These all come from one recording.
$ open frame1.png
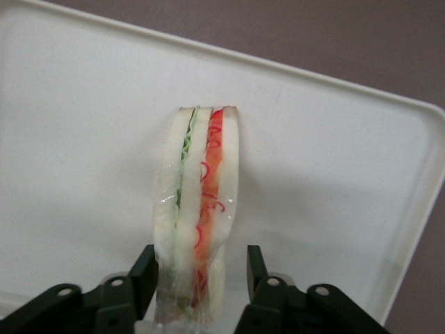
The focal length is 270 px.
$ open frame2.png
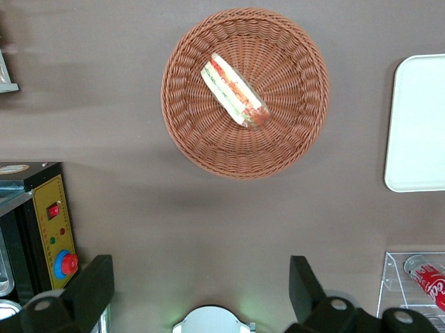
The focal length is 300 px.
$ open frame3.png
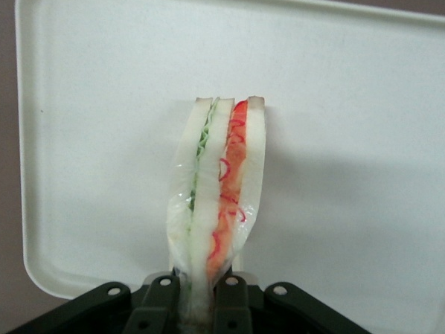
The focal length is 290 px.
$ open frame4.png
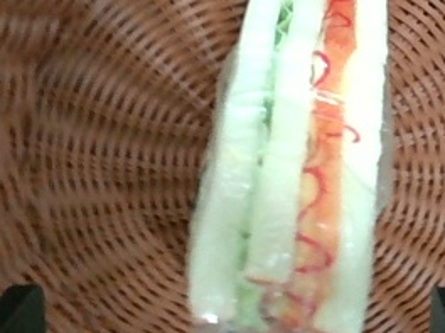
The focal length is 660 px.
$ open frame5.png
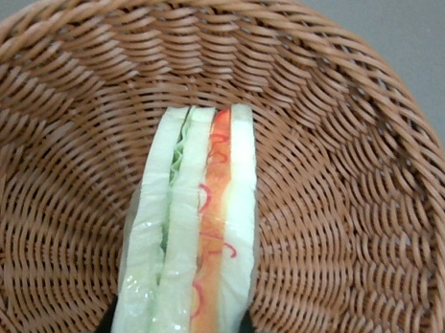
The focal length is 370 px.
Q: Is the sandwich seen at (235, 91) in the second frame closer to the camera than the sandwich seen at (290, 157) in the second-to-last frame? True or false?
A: False.
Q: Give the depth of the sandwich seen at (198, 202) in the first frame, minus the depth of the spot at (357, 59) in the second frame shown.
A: -395 millimeters.
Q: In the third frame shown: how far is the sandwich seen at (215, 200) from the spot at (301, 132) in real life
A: Roughly 111 millimeters.
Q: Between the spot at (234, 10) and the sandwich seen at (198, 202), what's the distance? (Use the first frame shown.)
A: Roughly 151 millimeters.
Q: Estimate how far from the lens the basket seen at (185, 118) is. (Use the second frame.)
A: Roughly 569 millimeters.
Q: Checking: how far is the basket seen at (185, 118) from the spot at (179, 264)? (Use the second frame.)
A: Roughly 338 millimeters.
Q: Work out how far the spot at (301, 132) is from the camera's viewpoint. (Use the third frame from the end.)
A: Roughly 217 millimeters.
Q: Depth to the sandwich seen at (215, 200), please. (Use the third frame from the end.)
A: Roughly 136 millimeters.
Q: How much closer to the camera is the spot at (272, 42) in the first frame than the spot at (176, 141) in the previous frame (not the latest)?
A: 75 millimeters.
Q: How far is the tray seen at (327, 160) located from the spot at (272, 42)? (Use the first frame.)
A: Roughly 104 millimeters.
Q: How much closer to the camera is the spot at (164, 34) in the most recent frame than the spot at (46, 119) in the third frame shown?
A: 44 millimeters.
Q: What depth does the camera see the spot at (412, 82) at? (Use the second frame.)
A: Roughly 551 millimeters.
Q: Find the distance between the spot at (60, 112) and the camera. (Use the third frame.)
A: Roughly 233 millimeters.
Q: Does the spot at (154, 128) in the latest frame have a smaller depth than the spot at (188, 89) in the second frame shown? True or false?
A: True.
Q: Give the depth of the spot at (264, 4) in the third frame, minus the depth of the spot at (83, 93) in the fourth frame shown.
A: -80 millimeters.
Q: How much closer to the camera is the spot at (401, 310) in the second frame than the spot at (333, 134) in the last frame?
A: 115 millimeters.
